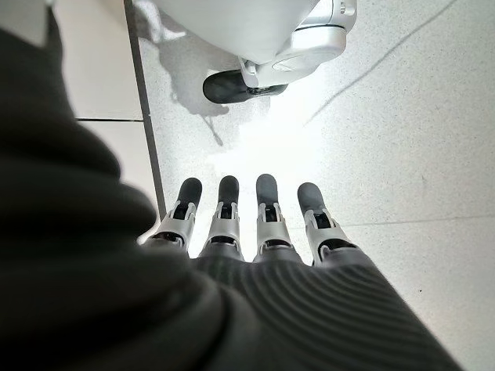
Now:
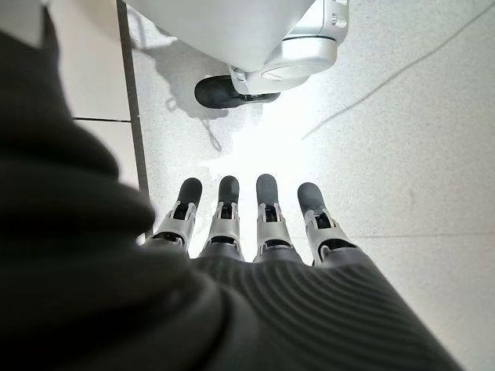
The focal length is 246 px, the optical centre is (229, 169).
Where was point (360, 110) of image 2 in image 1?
[369, 98]
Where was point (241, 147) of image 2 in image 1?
[251, 141]
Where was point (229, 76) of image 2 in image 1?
[237, 70]
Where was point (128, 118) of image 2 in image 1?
[141, 117]
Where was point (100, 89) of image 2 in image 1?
[114, 91]
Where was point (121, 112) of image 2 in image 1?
[134, 112]
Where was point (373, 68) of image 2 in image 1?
[380, 54]
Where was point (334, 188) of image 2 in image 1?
[344, 176]
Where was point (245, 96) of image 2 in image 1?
[253, 90]
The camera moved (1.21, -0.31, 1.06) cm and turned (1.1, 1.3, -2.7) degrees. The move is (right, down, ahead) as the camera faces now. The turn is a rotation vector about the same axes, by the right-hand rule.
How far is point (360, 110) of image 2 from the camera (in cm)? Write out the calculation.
Match in image 1: (369, 98)
Lens distortion: small
Without the rotation = (369, 98) rotated by (-1.1, -1.3, 2.7) degrees = (364, 110)
Shift in x = 364 − 360 = 4 px, too small to triangulate
Depth by eye ≈ 56.3 cm
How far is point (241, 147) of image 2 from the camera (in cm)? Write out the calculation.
Match in image 1: (251, 141)
Lens distortion: small
Without the rotation = (251, 141) rotated by (-1.1, -1.3, 2.7) degrees = (247, 147)
Shift in x = 247 − 241 = 6 px, too small to triangulate
Depth by eye ≈ 57.6 cm
